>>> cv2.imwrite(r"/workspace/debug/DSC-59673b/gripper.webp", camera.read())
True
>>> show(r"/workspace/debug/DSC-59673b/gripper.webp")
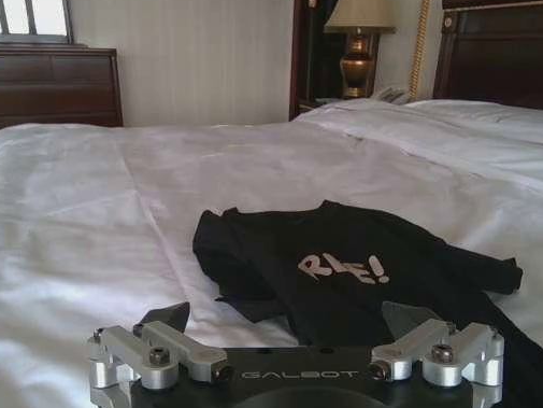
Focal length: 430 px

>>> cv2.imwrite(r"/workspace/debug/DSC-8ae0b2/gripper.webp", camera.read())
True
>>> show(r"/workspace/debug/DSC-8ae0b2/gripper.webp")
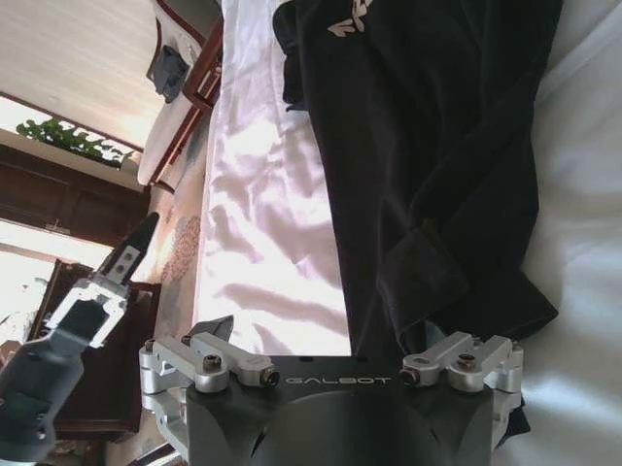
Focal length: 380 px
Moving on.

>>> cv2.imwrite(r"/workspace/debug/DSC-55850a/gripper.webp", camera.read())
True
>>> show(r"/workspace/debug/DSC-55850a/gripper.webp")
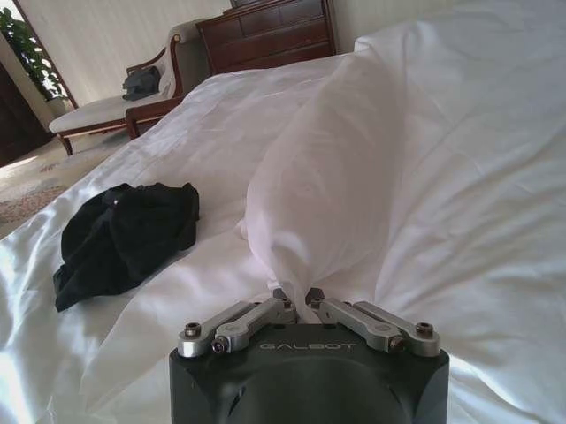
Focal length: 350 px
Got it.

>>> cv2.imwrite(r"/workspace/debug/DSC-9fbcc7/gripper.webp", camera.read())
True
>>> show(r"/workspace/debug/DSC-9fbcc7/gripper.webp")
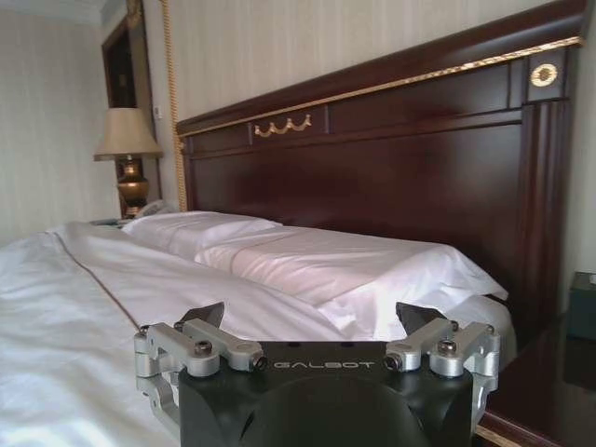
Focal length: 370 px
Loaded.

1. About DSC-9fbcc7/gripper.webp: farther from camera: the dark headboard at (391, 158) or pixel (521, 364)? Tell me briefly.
Looks like the dark headboard at (391, 158).
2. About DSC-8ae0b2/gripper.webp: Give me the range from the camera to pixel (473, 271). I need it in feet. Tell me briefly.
0.8 feet from the camera.
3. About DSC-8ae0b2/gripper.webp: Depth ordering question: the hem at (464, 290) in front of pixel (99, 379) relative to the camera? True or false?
True.
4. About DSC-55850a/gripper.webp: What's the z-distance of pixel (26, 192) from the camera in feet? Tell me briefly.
Looks like 10.4 feet.
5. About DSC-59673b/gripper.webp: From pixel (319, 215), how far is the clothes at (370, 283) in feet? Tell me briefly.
Estimated: 0.7 feet.
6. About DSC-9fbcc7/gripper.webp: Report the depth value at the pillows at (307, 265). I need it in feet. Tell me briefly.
Its depth is about 2.7 feet.
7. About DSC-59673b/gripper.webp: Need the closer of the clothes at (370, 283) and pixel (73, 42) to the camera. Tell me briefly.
The clothes at (370, 283) is closer to the camera.
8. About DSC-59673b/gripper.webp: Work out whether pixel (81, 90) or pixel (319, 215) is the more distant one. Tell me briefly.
Pixel (81, 90) is the farther one.
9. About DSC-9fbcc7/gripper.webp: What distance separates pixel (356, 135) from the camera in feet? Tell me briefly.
Maybe 3.9 feet.
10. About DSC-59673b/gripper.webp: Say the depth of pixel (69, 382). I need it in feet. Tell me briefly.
Pixel (69, 382) sits about 1.2 feet away.
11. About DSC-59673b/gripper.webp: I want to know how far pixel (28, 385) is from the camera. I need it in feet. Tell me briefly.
Close to 1.2 feet.
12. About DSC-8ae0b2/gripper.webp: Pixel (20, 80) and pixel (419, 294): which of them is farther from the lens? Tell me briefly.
The farther one is pixel (20, 80).
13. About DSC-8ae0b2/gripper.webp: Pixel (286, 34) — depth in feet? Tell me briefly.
About 1.9 feet from the camera.
